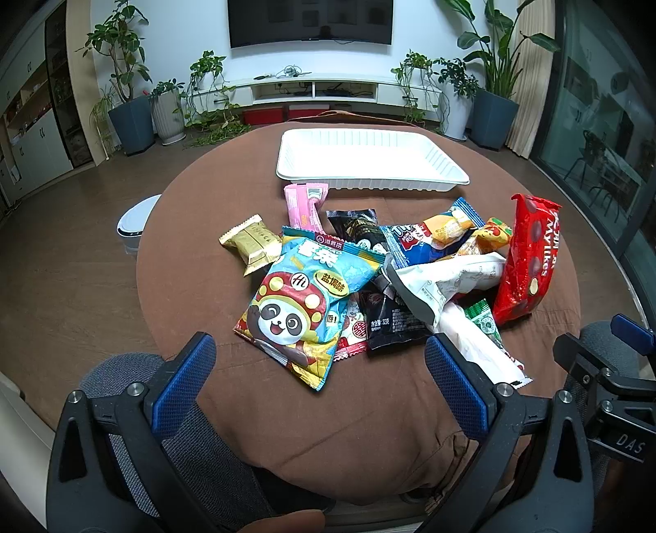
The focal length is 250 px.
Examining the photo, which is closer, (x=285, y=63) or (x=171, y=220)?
(x=171, y=220)

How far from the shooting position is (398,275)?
0.659ft

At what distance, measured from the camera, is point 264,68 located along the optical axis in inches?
68.67

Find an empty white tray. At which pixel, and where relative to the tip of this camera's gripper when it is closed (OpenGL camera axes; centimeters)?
(369, 160), offset (8.7, 23.0, -32.2)

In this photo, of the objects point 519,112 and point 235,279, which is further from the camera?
point 519,112

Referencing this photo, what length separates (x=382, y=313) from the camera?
0.669 feet

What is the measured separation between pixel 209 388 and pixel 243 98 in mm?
2307

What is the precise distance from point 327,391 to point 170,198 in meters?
0.389

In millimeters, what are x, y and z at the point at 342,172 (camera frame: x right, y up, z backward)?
(32, 154, -418)

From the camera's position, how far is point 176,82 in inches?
65.28

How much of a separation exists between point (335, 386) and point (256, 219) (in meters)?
0.216

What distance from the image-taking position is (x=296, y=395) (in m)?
0.183

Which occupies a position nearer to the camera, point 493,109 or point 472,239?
point 472,239

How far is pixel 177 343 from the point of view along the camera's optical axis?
0.206 metres

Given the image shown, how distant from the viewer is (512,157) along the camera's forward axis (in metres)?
2.100

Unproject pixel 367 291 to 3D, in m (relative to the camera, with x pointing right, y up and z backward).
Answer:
(0.038, -0.025, -0.219)

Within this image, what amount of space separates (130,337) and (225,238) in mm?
838

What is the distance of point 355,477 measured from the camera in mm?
137
